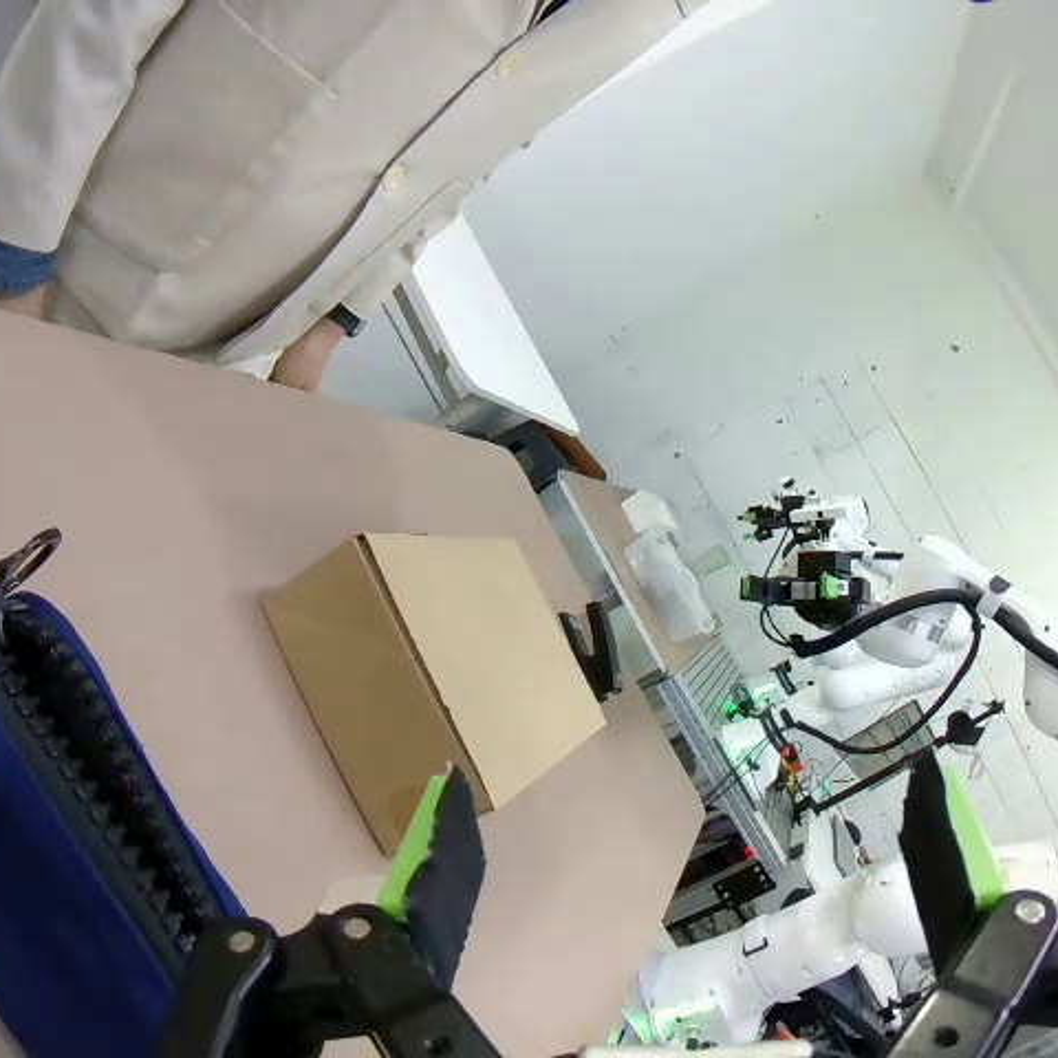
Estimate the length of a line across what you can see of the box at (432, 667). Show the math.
Actual size ~ 18.0 cm
Opposite edges: (366, 534), (501, 805)
Size in pixels = sqrt((501 - 366)**2 + (805 - 534)**2) = 303 px
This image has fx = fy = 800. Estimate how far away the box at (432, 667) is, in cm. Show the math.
Depth = focal length * actual size / size in pixels = 800 * 18.0 / 303 = 47.5 cm
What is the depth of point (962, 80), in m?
2.33
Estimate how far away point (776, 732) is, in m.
2.03
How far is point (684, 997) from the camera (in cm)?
85.3
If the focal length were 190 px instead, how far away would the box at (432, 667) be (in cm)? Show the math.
Depth = focal length * actual size / size in pixels = 190 * 18.0 / 303 = 11.3 cm
